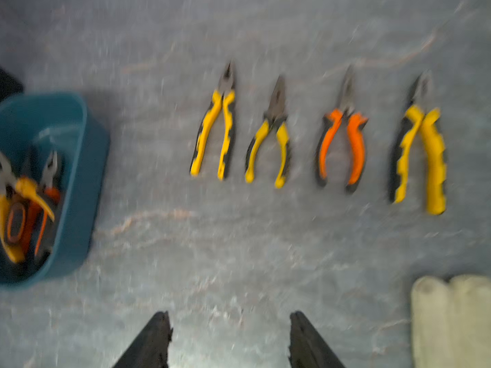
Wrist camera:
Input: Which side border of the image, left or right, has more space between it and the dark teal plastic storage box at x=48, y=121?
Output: right
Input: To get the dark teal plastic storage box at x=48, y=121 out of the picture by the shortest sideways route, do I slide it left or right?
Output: left
